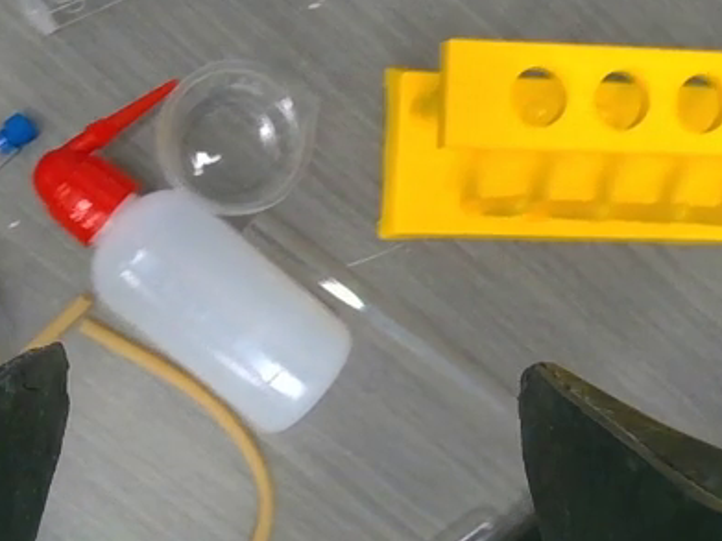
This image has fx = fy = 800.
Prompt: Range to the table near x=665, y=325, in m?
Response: Approximately 0.413m

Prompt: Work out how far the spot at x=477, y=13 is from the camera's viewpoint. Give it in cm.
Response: Approximately 38.1cm

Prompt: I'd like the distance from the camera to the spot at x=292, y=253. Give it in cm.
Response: Approximately 37.6cm

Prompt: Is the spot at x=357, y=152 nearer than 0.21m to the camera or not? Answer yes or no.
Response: No

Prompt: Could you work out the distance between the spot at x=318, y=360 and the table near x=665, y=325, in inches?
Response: Approximately 7.5in

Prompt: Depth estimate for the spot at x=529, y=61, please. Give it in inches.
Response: Approximately 11.6in

